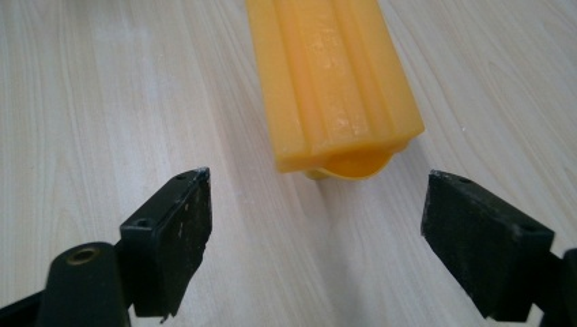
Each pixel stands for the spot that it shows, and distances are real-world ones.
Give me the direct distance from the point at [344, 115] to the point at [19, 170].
approximately 246 mm
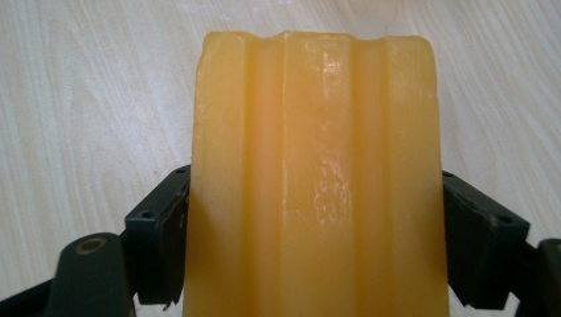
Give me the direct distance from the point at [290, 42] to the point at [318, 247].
approximately 56 mm
